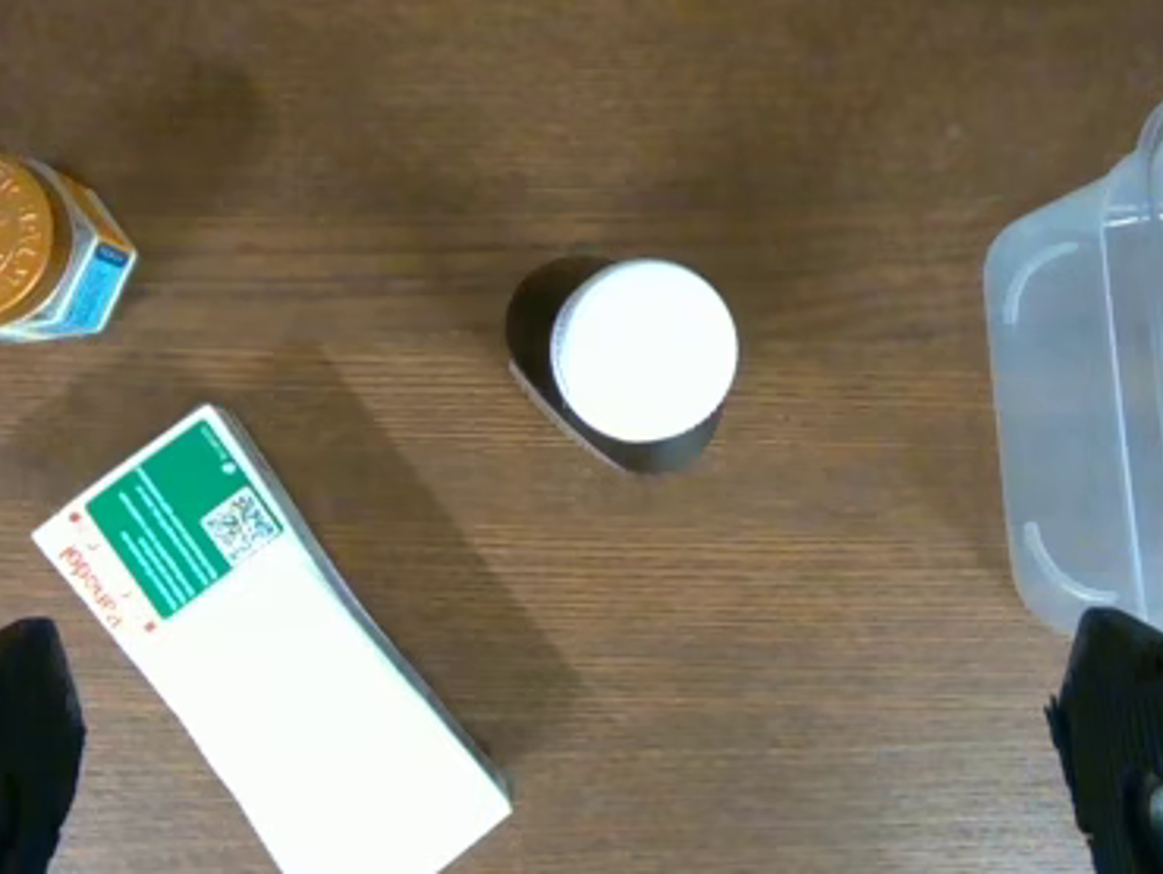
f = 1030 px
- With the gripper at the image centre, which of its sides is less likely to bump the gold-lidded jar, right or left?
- right
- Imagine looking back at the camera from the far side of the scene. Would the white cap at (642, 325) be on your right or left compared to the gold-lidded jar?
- left
